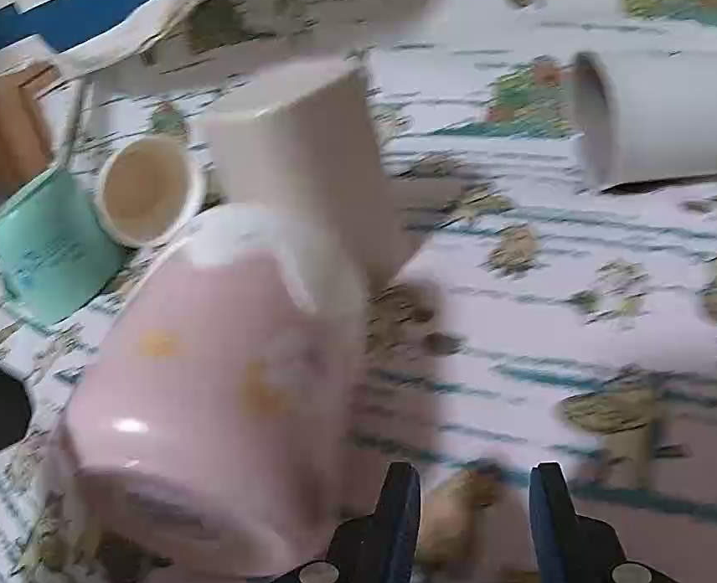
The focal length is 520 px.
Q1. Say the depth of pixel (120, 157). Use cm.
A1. ~32.3cm.

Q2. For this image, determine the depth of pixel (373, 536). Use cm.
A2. ~8.6cm.

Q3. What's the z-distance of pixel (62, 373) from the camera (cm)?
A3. ~28.1cm.

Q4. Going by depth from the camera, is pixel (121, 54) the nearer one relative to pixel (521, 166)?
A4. No.

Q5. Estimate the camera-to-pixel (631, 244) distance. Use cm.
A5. ~22.2cm.

